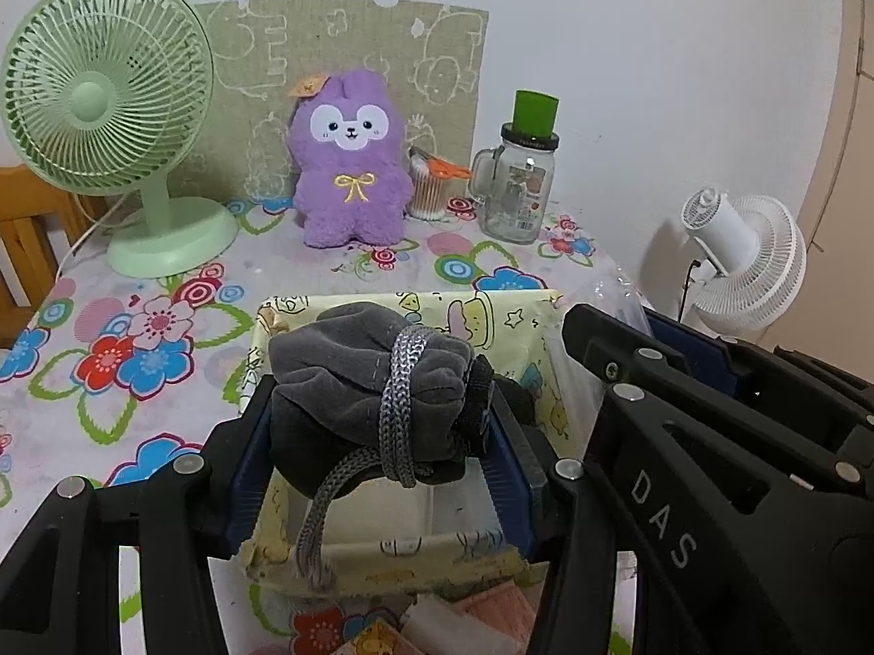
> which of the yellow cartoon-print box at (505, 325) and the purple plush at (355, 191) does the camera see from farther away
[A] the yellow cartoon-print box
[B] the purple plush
[B] the purple plush
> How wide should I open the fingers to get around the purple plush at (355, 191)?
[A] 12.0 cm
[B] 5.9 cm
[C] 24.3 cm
[A] 12.0 cm
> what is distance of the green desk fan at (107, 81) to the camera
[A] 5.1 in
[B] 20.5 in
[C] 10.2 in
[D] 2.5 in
[C] 10.2 in
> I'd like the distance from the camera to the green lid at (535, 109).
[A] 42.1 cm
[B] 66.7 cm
[A] 42.1 cm
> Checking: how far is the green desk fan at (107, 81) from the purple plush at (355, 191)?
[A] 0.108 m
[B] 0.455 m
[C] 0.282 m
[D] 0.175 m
[C] 0.282 m
